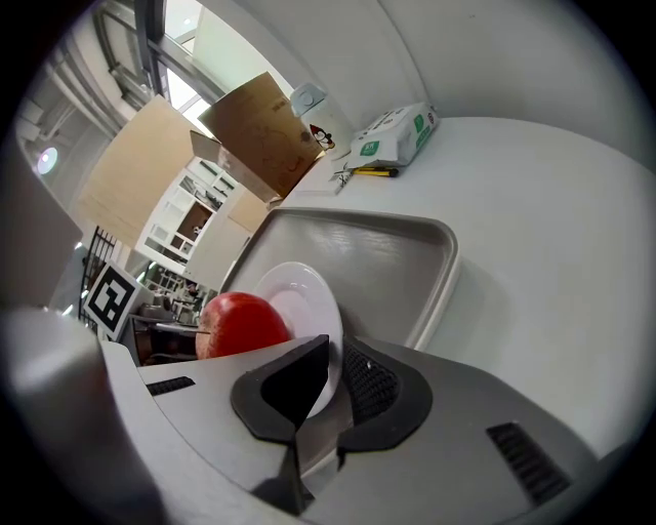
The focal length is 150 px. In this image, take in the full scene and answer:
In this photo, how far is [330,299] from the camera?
11.7cm

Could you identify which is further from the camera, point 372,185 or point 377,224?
point 372,185

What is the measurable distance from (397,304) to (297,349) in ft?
0.26

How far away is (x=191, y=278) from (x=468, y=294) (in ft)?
4.99

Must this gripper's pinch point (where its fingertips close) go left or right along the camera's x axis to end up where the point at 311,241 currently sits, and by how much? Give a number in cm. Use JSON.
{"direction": "left", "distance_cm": 2.7}

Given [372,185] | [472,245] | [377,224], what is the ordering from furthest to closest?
[372,185] → [377,224] → [472,245]

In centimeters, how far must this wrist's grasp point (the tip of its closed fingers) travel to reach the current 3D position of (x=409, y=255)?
9.4

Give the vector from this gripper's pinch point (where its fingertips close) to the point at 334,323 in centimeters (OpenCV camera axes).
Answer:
(0.7, -0.6, 0.5)

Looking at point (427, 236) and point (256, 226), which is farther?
point (256, 226)

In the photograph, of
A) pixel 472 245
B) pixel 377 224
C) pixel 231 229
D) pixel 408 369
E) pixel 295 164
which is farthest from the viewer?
pixel 231 229

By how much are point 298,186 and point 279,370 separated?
0.43 metres

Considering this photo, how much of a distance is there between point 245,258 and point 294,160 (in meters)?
0.46

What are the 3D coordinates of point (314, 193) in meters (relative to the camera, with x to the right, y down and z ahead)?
(-0.045, -0.150, 0.322)

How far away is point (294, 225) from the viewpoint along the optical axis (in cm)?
27.7

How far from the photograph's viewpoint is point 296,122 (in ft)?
1.65

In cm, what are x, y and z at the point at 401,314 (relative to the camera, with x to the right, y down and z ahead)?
(5.1, 4.0, 10.9)

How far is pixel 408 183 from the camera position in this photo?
0.604 ft

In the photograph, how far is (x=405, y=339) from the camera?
99mm

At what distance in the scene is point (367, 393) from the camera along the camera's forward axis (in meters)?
0.07

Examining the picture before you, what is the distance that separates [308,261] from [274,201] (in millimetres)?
573

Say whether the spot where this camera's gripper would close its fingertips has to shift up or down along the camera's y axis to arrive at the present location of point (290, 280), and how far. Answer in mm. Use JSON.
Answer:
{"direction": "up", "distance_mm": 35}

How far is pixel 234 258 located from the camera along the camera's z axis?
3.921 feet

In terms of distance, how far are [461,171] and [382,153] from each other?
0.361 feet

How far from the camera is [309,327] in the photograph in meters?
0.13

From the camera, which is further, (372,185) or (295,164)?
(295,164)

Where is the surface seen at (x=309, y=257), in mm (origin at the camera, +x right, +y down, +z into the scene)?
(-35, -5, 206)

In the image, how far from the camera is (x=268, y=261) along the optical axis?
0.27 m
